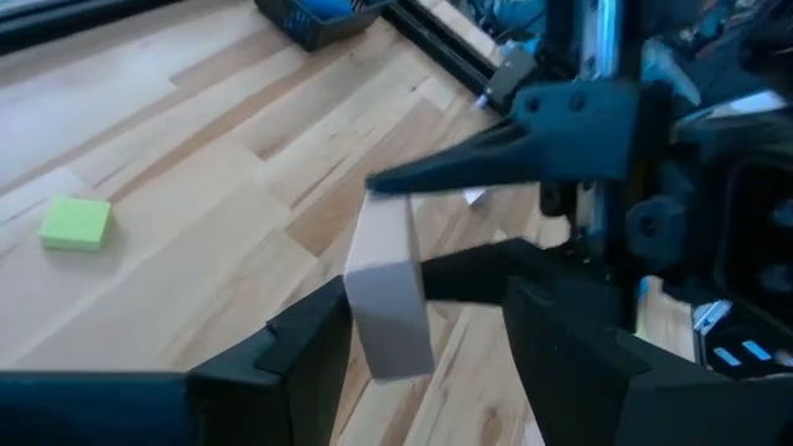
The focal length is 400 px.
If a text caption were centered exactly between the plain tan block seen at [381, 271] and the green block seen at [72, 229], on which side of the caption would the plain tan block seen at [381, 271] be: right or left?
[1] left
[2] right
-> 2
Looking at a see-through print of this image from the printed side, is the green block seen at [72, 229] to the left or right of the plain tan block seen at [381, 271]?
[1] right
[2] left
-> 2
If the camera may only move in a straight line, which of the green block seen at [72, 229] or the plain tan block seen at [381, 271] is the longer trip to bump?
[1] the plain tan block
[2] the green block
-> 2
If the arm drove the camera straight at either of the plain tan block seen at [381, 271] or the green block seen at [72, 229] at the same speed, which would leave less time to stop before impact?
[1] the green block
[2] the plain tan block
-> 2
